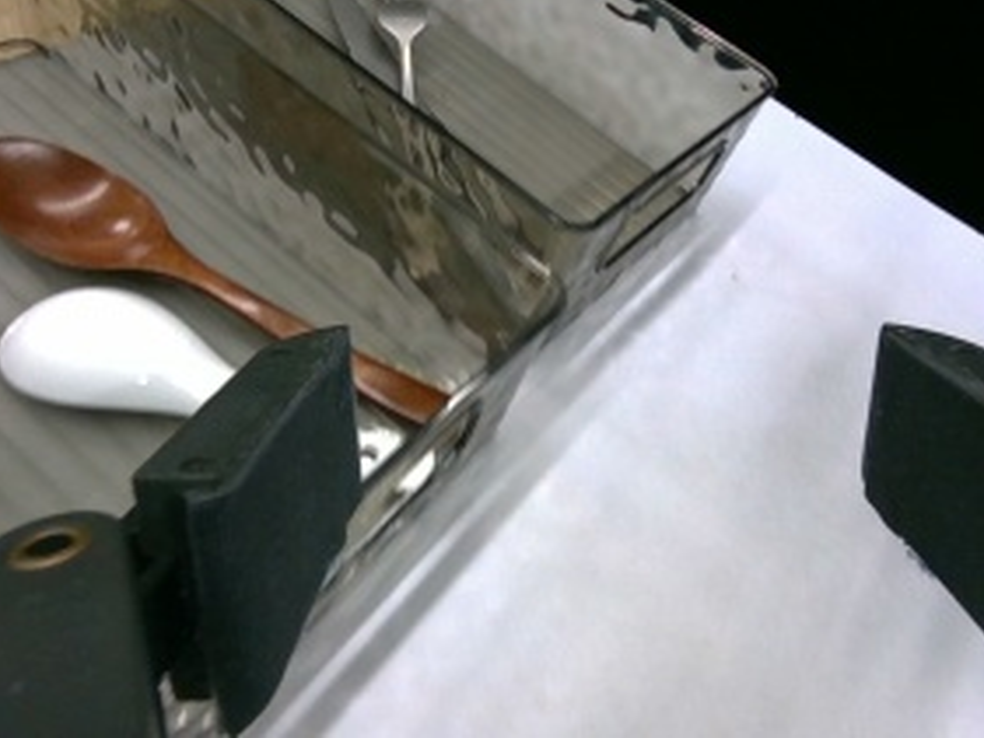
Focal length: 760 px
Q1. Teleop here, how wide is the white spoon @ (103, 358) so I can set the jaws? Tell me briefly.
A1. Roughly 0.037 m.

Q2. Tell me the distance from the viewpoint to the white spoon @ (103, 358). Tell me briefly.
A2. Roughly 0.223 m from the viewpoint.

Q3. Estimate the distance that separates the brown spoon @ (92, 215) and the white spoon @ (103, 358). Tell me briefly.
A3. About 0.056 m.

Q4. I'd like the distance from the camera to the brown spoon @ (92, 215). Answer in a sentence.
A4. That's 0.249 m.

